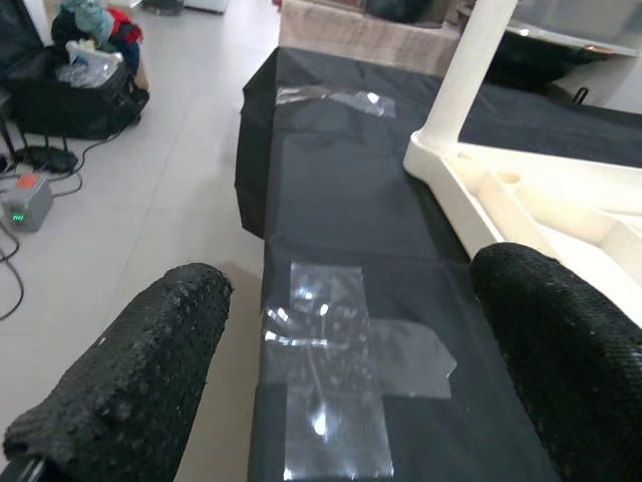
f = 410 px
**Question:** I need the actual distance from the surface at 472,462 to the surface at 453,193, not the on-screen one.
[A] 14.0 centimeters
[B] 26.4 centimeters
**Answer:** [B]

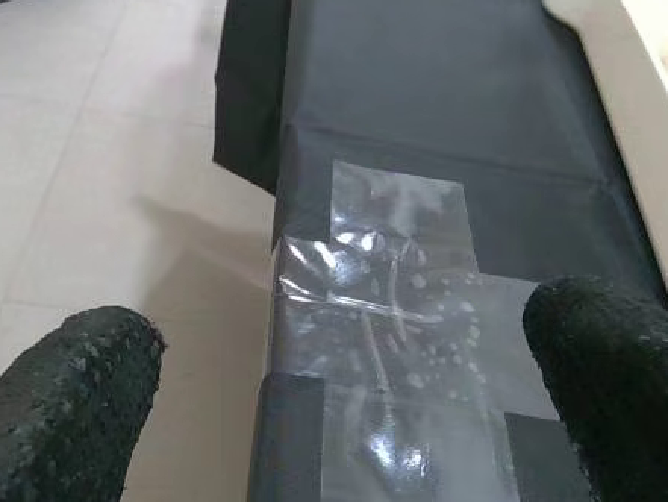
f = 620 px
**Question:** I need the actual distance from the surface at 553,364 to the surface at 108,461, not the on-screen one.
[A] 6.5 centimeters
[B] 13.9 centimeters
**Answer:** [A]

